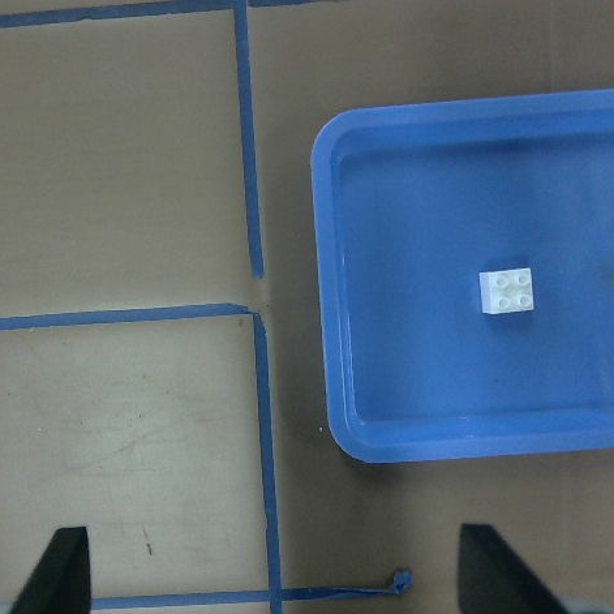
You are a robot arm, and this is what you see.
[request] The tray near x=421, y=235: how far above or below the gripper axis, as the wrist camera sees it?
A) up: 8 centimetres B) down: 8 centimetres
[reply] A)
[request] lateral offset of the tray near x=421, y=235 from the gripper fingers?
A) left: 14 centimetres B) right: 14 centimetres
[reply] B)
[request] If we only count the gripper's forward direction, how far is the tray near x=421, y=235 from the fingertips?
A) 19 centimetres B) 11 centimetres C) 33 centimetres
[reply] C)
